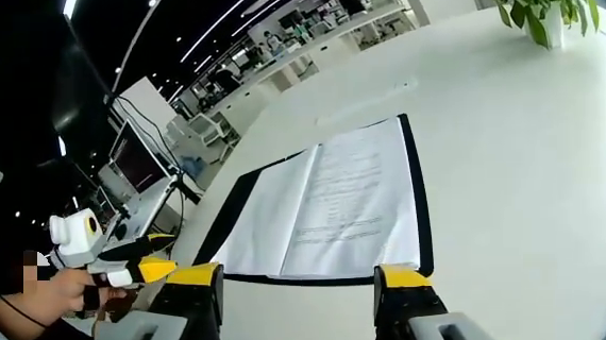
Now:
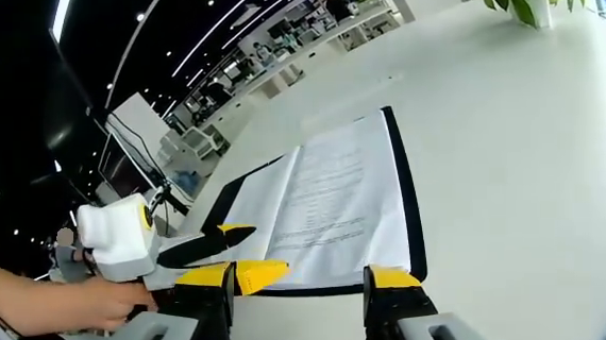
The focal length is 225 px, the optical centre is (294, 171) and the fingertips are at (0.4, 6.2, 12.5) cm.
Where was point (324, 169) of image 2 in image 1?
[344, 170]
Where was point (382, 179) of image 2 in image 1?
[398, 183]
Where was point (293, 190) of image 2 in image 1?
[314, 188]
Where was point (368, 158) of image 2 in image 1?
[385, 163]
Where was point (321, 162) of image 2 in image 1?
[341, 162]
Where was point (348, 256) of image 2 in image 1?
[367, 252]
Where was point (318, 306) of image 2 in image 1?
[338, 295]
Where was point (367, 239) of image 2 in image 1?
[384, 238]
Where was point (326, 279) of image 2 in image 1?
[348, 272]
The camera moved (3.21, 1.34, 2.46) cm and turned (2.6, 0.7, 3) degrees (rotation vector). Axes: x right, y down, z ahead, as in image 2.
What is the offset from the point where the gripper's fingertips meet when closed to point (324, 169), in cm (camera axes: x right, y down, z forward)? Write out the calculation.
Match in image 1: (344, 170)
Lens distortion: too large to triangulate
Estimated depth ≈ 35.0 cm
Right of the camera = (x − centre x) × depth ÷ focal length = (324 − 294) × 35.0 ÷ 225 = 4.7 cm
Down from the camera = (y − centre y) × depth ÷ focal length = (169 − 171) × 35.0 ÷ 225 = -0.3 cm
Offset = (right, down, depth) − fingertips = (4.7, -0.3, 35.0) − (0.4, 6.2, 12.5) = (4.3, -6.5, 22.5) cm
Between the fingers? no
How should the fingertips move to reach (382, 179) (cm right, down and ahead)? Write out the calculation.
Match in image 1: (398, 183)
Lens distortion: too large to triangulate
Estimated depth ≈ 25.8 cm
Right of the camera ≈ 10.7 cm
Down from the camera ≈ 0.9 cm
Offset = (right, down, depth) − fingertips = (10.7, 0.9, 25.8) − (0.4, 6.2, 12.5) = (10.3, -5.3, 13.3) cm
Between the fingers? no
